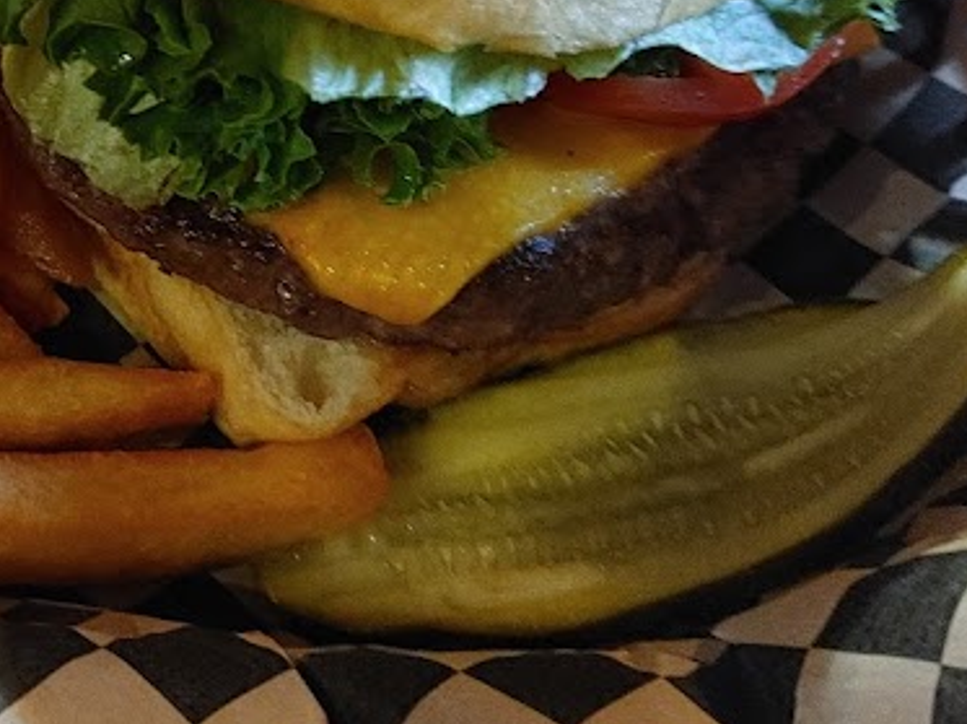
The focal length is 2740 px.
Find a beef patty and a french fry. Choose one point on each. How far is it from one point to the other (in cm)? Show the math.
Beef patty: at (524, 271), depth ~ 31.6 cm
French fry: at (1, 499), depth ~ 30.4 cm
Gap across the image ~ 6.4 cm
Depth gap = 31.6 - 30.4 = 1.2 cm
Total distance = sqrt(gap across the image**2 + depth gap**2) = sqrt(6.4**2 + 1.2**2) = 6.5 cm
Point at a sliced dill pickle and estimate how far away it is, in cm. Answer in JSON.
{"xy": [696, 450], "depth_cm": 31.9}
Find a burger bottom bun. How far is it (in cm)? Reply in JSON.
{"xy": [486, 320], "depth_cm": 31.7}
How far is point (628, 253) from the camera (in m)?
0.323
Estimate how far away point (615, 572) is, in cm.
31.1
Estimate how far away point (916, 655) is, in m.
0.287
